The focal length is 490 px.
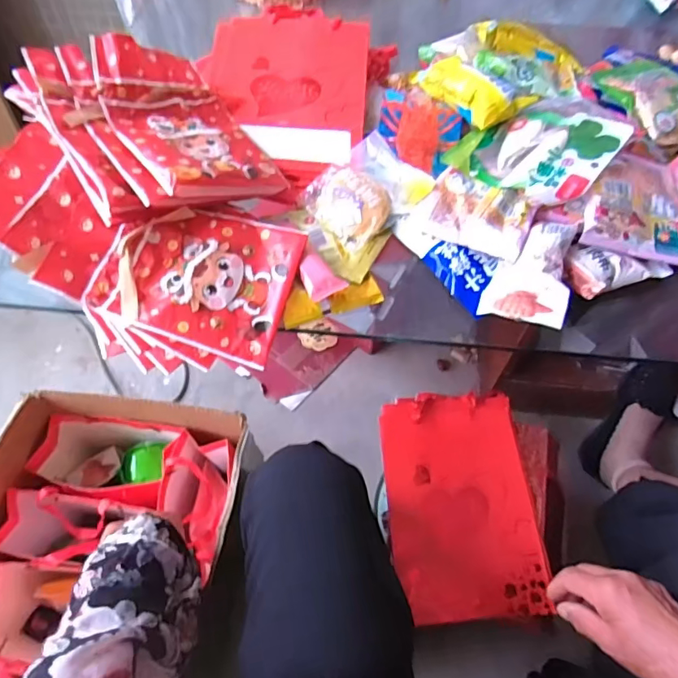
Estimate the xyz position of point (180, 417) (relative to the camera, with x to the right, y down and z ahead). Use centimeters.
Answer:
(-20.1, 9.9, 62.2)

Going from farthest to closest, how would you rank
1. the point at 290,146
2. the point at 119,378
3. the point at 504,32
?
1. the point at 119,378
2. the point at 504,32
3. the point at 290,146

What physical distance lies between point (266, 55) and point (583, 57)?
2.114ft

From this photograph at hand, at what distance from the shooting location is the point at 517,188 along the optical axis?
51.8cm

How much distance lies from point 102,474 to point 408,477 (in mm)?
439

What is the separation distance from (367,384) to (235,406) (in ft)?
0.881

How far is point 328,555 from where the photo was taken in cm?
37.5

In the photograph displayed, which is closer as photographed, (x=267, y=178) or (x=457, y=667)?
(x=267, y=178)

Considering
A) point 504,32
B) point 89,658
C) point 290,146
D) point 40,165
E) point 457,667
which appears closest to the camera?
point 89,658

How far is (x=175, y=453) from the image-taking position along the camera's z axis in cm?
64.3

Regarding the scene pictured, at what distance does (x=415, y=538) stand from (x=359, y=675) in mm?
291

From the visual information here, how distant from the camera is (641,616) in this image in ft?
1.290

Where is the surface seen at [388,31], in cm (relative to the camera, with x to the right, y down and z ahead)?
(9.8, -60.1, 96.0)

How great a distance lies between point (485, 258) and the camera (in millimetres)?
517

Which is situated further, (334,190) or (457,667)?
(457,667)

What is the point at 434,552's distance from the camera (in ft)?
2.043

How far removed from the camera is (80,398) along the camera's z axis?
24.84 inches

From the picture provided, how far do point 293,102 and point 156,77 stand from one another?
160 millimetres

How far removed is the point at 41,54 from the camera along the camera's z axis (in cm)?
51.5

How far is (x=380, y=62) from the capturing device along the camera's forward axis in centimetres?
68.8

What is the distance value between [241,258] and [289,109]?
0.233 m

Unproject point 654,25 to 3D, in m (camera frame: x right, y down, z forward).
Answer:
(0.553, -0.549, 0.861)

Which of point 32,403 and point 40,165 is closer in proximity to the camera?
point 40,165
